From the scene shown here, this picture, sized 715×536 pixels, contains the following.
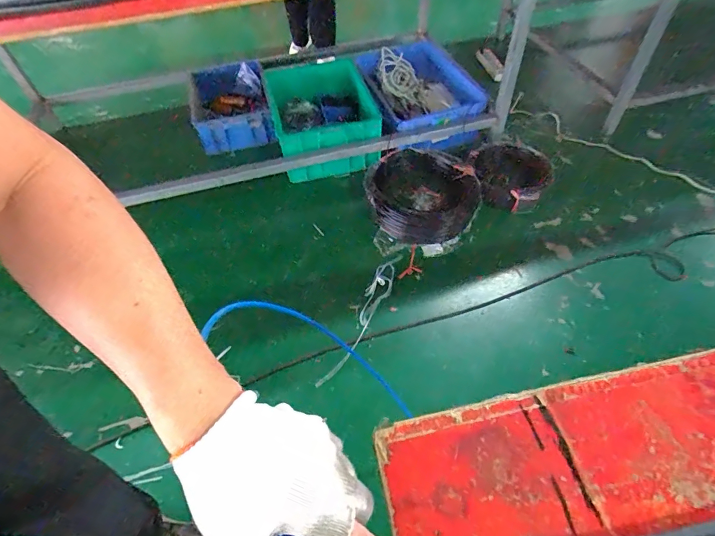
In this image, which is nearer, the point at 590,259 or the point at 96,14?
the point at 96,14

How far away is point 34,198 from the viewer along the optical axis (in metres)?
0.281

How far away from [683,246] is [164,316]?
1511mm

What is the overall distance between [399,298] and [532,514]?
3.363 feet

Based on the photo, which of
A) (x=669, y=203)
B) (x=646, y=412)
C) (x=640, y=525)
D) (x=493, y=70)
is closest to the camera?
(x=640, y=525)

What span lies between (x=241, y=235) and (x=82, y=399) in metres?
0.768

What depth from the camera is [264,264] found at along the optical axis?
1615mm

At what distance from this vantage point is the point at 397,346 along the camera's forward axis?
122.6cm

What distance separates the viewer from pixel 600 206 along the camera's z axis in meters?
1.373

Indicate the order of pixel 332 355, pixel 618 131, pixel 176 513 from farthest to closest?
pixel 618 131
pixel 332 355
pixel 176 513

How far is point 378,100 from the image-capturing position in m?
1.760

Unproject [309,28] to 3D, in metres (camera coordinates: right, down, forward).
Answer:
(-0.274, -1.377, 2.335)

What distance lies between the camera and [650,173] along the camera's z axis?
1.421m

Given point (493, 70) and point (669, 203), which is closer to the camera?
point (669, 203)

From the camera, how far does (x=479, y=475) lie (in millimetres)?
317

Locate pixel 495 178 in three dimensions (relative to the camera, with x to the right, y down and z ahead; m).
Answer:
(0.502, -0.325, 1.484)

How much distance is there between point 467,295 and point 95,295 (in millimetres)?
1152

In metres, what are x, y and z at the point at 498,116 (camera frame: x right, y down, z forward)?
(0.533, -0.570, 1.535)

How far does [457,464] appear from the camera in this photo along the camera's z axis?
0.323 metres

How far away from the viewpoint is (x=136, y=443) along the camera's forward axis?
3.565 ft

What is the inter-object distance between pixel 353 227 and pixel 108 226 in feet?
3.949

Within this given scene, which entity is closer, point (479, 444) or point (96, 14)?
point (479, 444)

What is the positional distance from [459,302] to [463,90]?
0.933 metres
